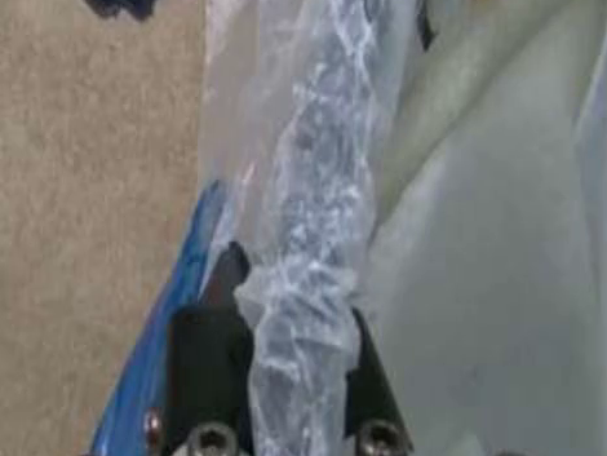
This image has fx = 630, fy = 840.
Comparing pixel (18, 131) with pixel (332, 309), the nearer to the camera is pixel (332, 309).
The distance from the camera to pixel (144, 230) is 0.47 metres.
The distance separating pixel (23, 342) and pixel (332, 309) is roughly 0.35 metres.
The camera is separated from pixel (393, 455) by 0.10 metres.
